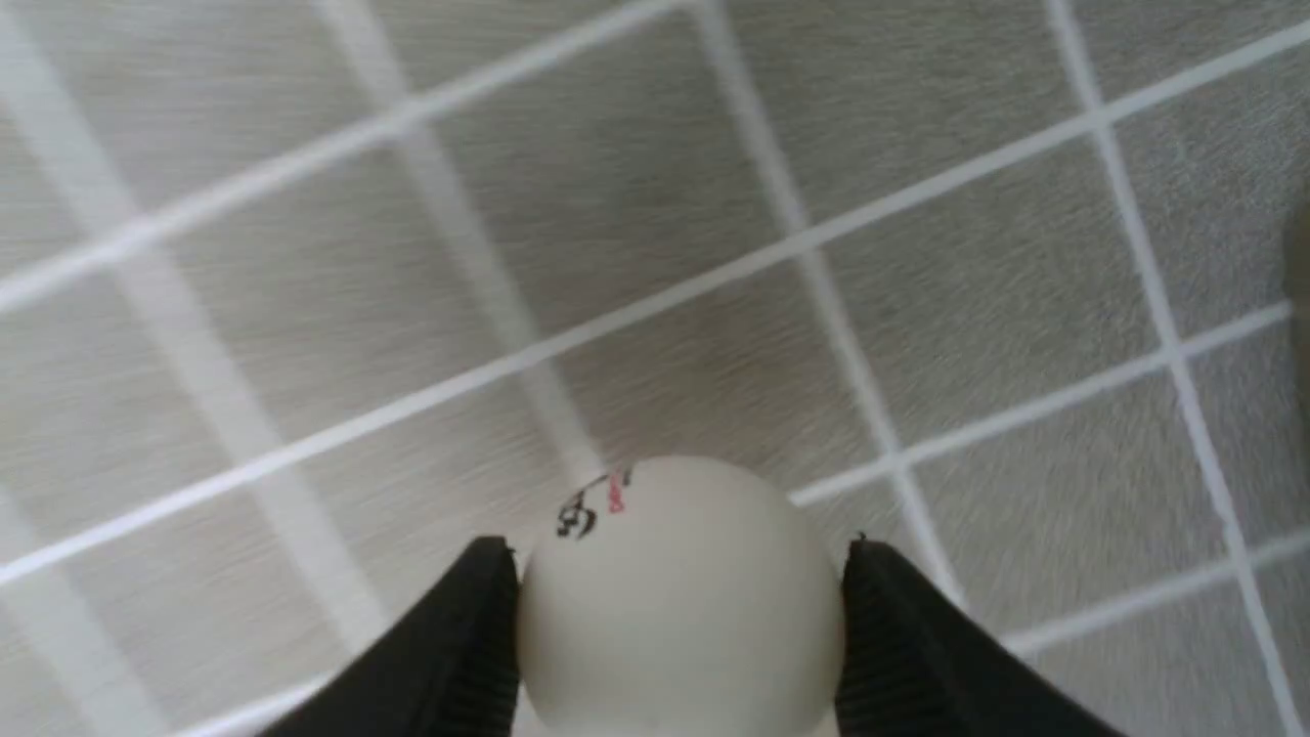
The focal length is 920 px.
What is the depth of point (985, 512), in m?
0.16
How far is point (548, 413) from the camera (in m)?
0.16
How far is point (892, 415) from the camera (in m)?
0.16
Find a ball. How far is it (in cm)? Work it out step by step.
Position in the image: (684, 627)
Edge pixels: (520, 596), (840, 596)
Apparent size = 840 - 520 = 320 px
Actual size ≈ 3.5 cm
Depth = focal length · actual size / apparent size = 920 · 3.5 / 320 = 10.1 cm
